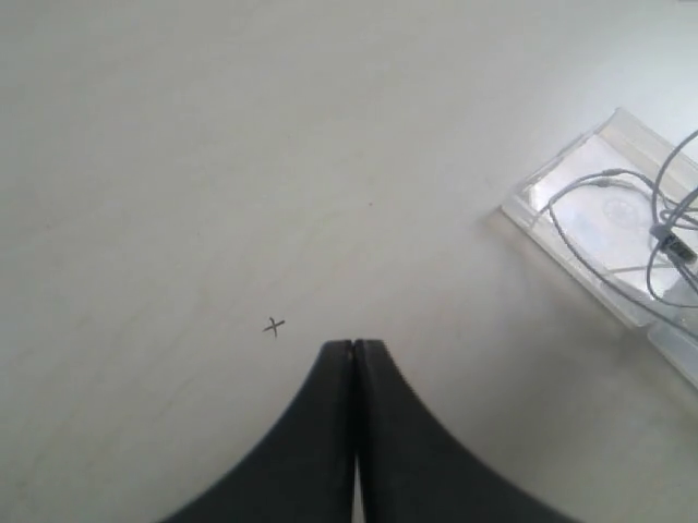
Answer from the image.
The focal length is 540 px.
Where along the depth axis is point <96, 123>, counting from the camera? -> Point <96, 123> lies at roughly 28.1 cm from the camera.
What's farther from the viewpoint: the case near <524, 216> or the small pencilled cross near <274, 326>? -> Comparing how far the case near <524, 216> and the small pencilled cross near <274, 326> are from the camera, the farther is the case.
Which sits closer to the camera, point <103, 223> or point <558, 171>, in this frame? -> Looking at point <103, 223> and point <558, 171>, the camera sits closer to point <103, 223>.
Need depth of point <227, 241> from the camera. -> Point <227, 241> lies at roughly 25.5 cm from the camera.
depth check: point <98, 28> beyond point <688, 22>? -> No.
